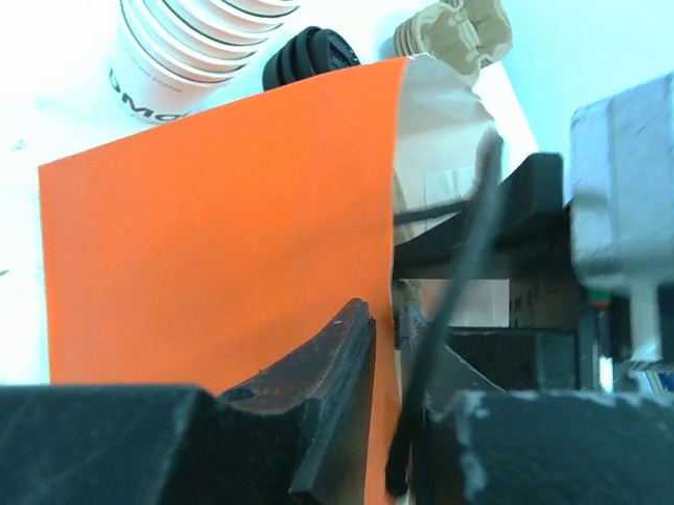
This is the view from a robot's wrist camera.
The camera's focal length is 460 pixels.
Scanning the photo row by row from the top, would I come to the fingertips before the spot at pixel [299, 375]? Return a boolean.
true
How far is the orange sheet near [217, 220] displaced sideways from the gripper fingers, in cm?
left 6.9 cm
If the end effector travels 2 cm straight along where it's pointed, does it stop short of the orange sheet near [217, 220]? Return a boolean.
true
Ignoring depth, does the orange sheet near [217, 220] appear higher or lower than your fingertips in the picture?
higher
